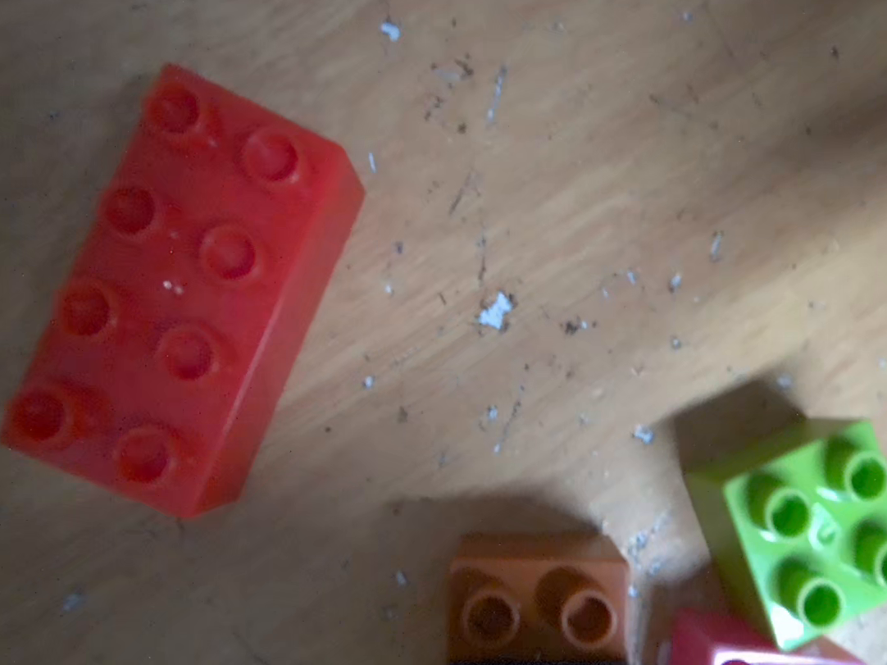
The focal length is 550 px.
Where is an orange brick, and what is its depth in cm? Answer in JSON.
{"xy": [539, 590], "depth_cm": 9.2}
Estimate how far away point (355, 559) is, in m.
0.107
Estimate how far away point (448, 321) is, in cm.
10.9
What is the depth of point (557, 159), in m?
0.111
